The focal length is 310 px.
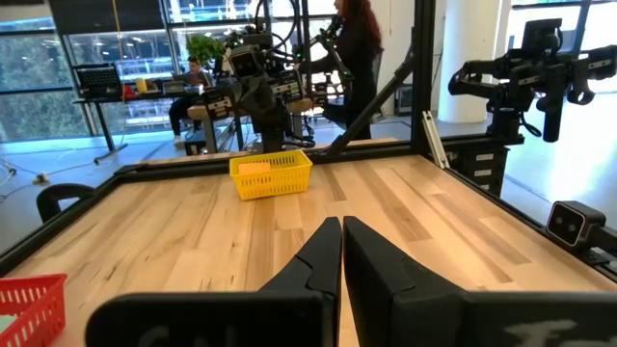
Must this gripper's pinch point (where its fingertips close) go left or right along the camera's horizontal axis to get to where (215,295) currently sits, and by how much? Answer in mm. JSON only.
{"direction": "left", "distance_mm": 21}

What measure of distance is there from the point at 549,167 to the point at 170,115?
3.813 metres

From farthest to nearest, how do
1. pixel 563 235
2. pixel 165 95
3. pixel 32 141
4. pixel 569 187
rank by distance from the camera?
1. pixel 32 141
2. pixel 165 95
3. pixel 569 187
4. pixel 563 235

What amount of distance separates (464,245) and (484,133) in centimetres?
53.6

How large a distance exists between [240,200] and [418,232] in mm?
327

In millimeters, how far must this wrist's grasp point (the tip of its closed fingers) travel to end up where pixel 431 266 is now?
309

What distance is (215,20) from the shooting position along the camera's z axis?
12.128 feet

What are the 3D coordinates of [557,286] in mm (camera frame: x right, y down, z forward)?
(261, 117, 327)

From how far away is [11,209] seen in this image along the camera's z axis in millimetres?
2679

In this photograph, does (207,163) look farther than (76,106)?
No

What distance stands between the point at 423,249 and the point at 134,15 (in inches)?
173.14

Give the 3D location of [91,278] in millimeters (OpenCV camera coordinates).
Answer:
(-282, 129, 394)

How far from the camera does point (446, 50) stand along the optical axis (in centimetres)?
347.5

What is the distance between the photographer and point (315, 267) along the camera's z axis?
68 mm

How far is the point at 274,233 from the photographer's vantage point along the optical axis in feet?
1.547

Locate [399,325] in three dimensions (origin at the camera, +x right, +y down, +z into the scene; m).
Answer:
(0.015, 0.026, 0.054)

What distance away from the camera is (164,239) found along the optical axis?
47.4cm

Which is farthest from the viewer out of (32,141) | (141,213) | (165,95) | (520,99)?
(32,141)

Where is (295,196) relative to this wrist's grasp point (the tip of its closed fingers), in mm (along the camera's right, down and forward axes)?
(-41, 18, 484)

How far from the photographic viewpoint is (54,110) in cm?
397.5

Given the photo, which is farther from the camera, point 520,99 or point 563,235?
point 520,99

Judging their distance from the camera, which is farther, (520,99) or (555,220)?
(520,99)

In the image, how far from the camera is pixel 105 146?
411.5cm

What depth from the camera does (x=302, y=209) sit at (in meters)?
0.539

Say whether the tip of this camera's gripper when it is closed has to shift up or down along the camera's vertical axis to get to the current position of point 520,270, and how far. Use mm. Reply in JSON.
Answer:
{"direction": "down", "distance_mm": 89}

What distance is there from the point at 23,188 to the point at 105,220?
12.022ft

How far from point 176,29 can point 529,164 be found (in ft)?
13.112
